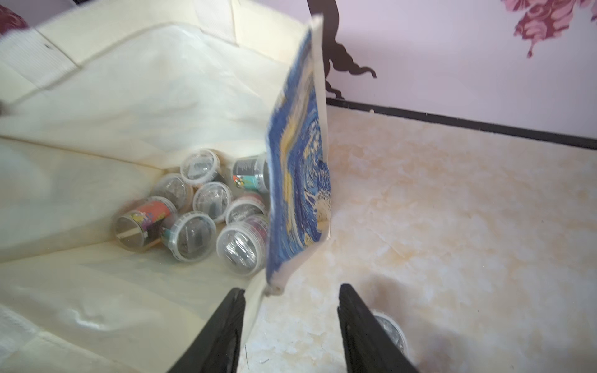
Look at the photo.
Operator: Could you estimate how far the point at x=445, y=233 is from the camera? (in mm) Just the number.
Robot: 352
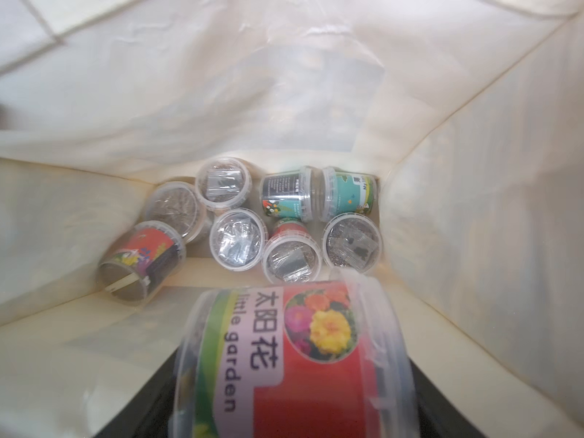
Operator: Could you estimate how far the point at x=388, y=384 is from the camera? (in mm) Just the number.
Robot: 75
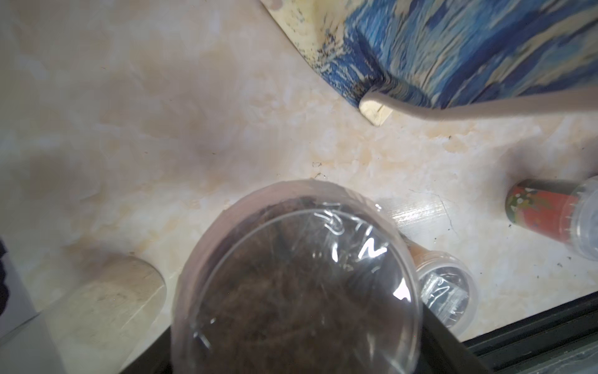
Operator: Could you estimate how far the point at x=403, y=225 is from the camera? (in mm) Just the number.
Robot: 217
